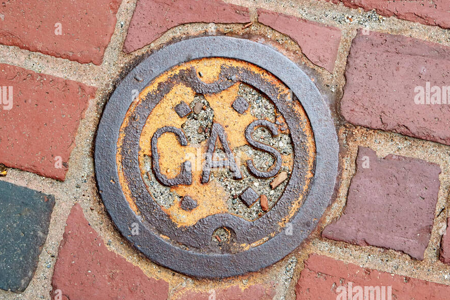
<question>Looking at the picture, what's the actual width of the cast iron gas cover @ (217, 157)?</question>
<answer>19.9cm</answer>
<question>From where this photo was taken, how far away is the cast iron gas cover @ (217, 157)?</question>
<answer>46.7cm</answer>
